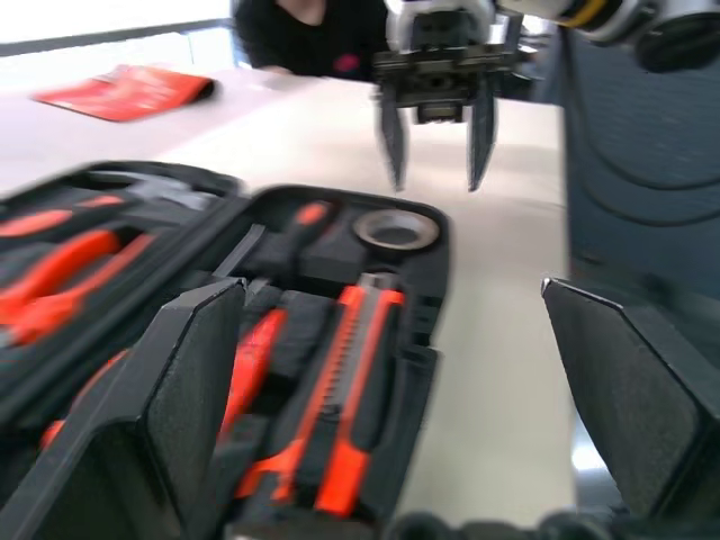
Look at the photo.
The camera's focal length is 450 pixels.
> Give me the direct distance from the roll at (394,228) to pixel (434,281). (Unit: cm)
roughly 6.5 centimetres
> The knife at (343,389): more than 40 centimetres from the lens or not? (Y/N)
N
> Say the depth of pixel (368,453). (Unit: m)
roughly 0.151 metres
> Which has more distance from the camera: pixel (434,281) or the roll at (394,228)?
the roll at (394,228)
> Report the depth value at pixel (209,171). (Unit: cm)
roughly 32.2 centimetres
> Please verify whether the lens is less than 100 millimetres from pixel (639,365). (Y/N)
Y
